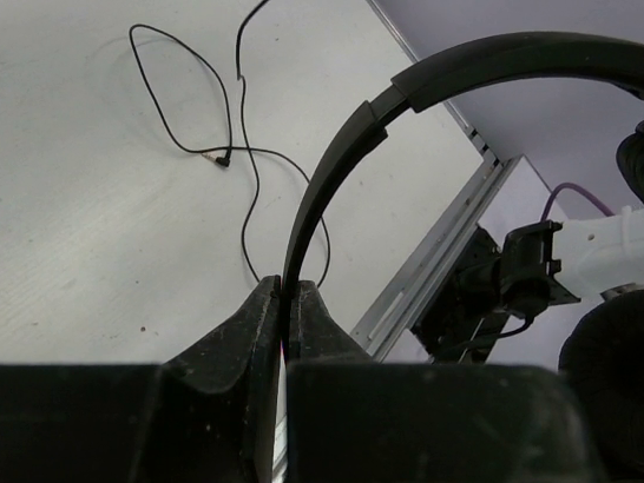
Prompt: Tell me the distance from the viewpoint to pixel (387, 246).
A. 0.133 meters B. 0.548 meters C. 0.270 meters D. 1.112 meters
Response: B.

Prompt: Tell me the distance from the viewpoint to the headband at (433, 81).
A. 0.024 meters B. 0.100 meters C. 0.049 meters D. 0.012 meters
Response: B.

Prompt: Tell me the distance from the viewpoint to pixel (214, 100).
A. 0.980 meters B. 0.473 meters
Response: B.

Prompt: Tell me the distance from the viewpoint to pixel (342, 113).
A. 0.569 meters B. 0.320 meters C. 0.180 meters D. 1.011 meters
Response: A.

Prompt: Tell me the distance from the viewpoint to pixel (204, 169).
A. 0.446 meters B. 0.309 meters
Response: A.

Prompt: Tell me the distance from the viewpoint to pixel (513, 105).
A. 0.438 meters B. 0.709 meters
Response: B.

